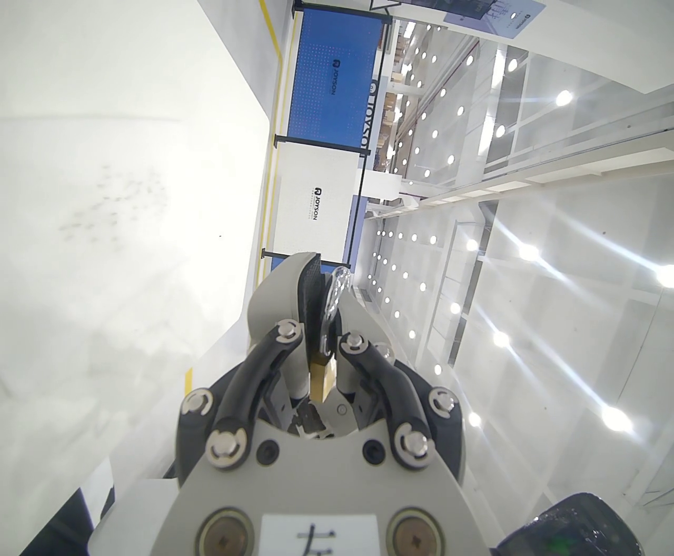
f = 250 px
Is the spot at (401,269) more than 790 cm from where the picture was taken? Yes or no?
yes
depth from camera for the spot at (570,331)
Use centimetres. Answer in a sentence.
The z-distance from the camera to the spot at (570,331) is 570.8 cm.
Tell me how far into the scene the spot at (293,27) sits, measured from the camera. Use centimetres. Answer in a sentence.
Relative to the camera, the spot at (293,27) sits at a depth of 281.1 cm.
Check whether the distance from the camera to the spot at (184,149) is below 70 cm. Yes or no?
yes
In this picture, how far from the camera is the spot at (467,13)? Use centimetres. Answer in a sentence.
In camera coordinates, the spot at (467,13) has a depth of 189.0 cm.
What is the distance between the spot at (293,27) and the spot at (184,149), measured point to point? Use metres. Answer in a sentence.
From the spot at (293,27) to the spot at (184,149) it is 3.728 m.
